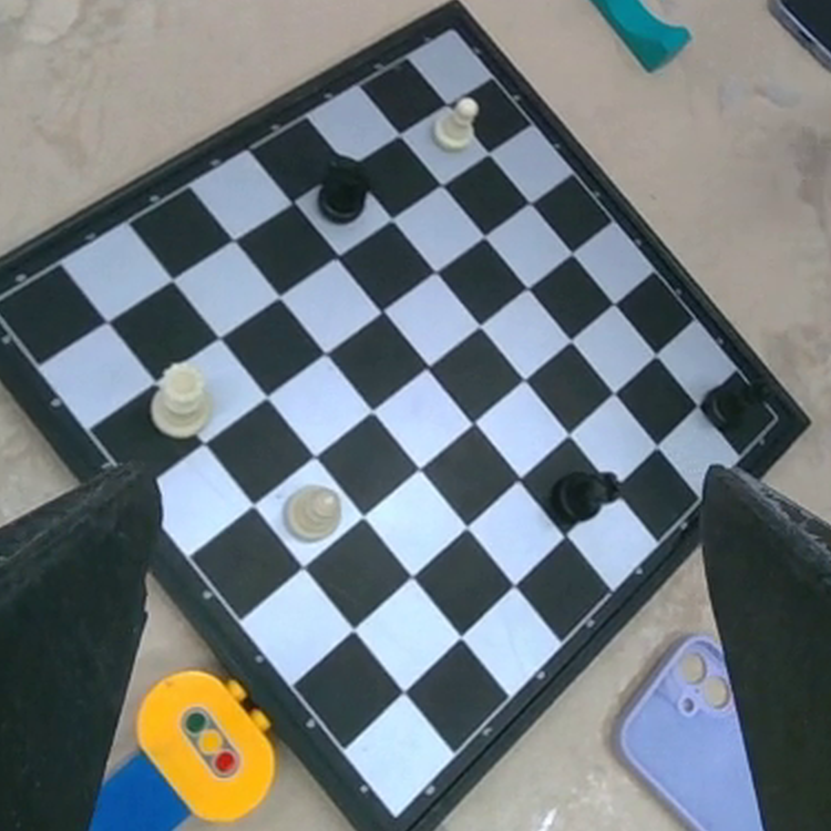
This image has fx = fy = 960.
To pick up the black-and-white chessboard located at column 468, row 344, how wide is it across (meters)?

Roughly 0.31 meters

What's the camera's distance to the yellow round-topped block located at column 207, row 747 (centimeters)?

Roughly 38 centimeters

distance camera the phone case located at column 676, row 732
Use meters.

Roughly 0.47 meters

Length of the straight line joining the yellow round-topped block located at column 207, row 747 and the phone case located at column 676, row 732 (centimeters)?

Roughly 23 centimeters

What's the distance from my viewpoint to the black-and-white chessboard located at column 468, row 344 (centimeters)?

Roughly 48 centimeters

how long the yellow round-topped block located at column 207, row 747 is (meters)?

Roughly 0.06 meters

